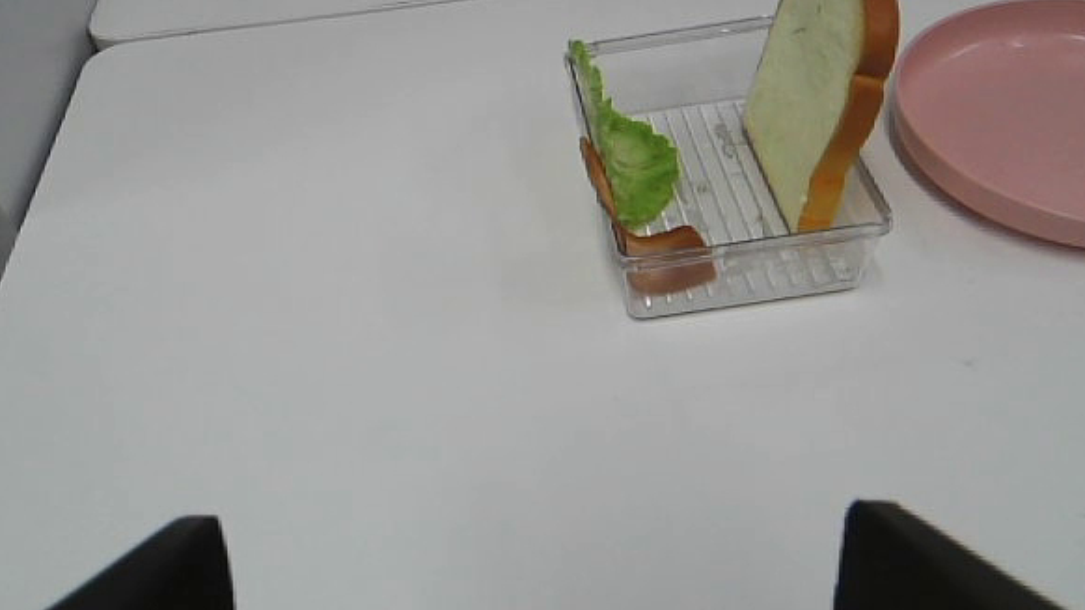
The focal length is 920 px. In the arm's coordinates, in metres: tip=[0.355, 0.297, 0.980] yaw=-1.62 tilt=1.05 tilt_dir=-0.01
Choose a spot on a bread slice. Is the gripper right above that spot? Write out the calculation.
Bread slice: at (815, 99)
Spot straight below the gripper: below the image
Gap right in the image ≈ 0.136 m
Gap up in the image ≈ 0.329 m
Image right, in the arm's axes = (cos(yaw), sin(yaw)) = (cos(-1.62), sin(-1.62)) = (-0.049, -0.999)
Image up, in the arm's axes = (-sin(yaw), cos(yaw)) = (0.999, -0.049)
Move = gap right × image right + gap up × image up = 0.136 × (-0.049, -0.999) + 0.329 × (0.999, -0.049) = (0.322, -0.152) m
New position = tip + move = (0.355, 0.297) + (0.322, -0.152) = (0.677, 0.145) m
Distance to move = √(0.322² + (-0.152)²) = 0.356 m
Lined up (within 0.02 m)? 0.356 ≥ 0.02, so no
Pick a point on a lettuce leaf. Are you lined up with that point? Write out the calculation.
Lettuce leaf: at (636, 155)
Spot straight below the gripper: below the image
Gap right in the image ≈ 0.048 m
Gap up in the image ≈ 0.331 m
Image right, in the arm's axes = (cos(yaw), sin(yaw)) = (cos(-1.62), sin(-1.62)) = (-0.049, -0.999)
Image up, in the arm's axes = (-sin(yaw), cos(yaw)) = (0.999, -0.049)
Move = gap right × image right + gap up × image up = 0.048 × (-0.049, -0.999) + 0.331 × (0.999, -0.049) = (0.328, -0.064) m
New position = tip + move = (0.355, 0.297) + (0.328, -0.064) = (0.683, 0.233) m
Distance to move = √(0.328² + (-0.064)²) = 0.334 m
Lined up (within 0.02 m)? 0.334 ≥ 0.02, so no
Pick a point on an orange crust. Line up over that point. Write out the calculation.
Orange crust: at (880, 12)
Spot straight below the gripper: below the image
Gap right in the image ≈ 0.152 m
Gap up in the image ≈ 0.317 m
Image right, in the arm's axes = (cos(yaw), sin(yaw)) = (cos(-1.62), sin(-1.62)) = (-0.049, -0.999)
Image up, in the arm's axes = (-sin(yaw), cos(yaw)) = (0.999, -0.049)
Move = gap right × image right + gap up × image up = 0.152 × (-0.049, -0.999) + 0.317 × (0.999, -0.049) = (0.309, -0.167) m
New position = tip + move = (0.355, 0.297) + (0.309, -0.167) = (0.664, 0.130) m
Distance to move = √(0.309² + (-0.167)²) = 0.351 m
Lined up already (within 0.02 m)? 0.351 ≥ 0.02, so no
